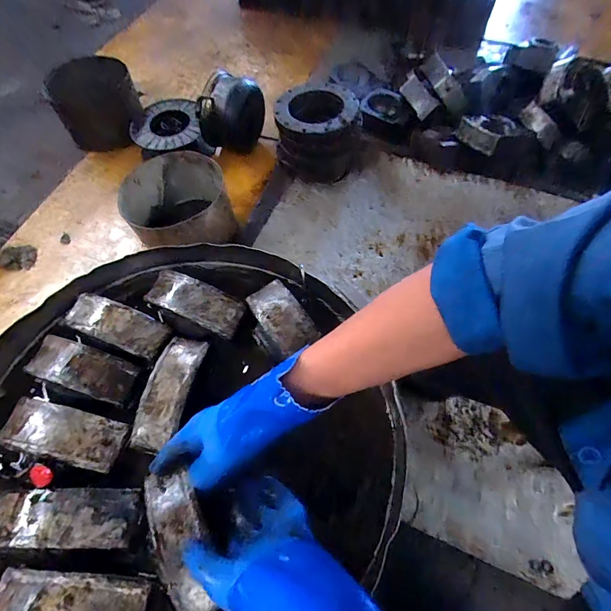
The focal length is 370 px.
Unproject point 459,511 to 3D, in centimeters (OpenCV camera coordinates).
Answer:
(31.0, 41.5, 74.0)

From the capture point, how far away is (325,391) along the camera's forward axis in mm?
376

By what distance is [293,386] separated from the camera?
14.71 inches

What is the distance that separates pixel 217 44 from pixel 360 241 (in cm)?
119.3

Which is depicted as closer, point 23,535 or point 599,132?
point 23,535

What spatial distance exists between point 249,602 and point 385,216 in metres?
1.077

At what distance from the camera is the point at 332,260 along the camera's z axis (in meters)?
1.083

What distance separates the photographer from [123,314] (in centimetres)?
53.8

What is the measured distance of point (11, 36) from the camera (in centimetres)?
164.1

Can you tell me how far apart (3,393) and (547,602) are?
1.004m

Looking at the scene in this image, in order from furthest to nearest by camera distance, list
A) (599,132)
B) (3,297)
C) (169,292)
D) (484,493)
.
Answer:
(599,132)
(3,297)
(484,493)
(169,292)

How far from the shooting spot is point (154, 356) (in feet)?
1.759

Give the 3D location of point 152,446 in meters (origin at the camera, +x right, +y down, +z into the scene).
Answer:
(-0.199, 0.183, 0.477)

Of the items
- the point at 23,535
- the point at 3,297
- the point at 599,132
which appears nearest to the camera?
the point at 23,535

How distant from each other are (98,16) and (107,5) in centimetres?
12.3

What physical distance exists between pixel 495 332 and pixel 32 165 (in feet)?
5.189

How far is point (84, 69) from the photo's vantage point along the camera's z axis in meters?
1.242

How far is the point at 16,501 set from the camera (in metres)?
0.432

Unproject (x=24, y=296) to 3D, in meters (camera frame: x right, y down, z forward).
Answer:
(-0.782, -0.026, 1.023)

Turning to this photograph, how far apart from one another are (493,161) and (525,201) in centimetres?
16.9

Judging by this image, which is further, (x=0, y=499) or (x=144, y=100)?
(x=144, y=100)

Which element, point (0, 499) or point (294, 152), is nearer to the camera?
point (0, 499)

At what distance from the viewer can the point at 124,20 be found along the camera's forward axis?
1.813 metres
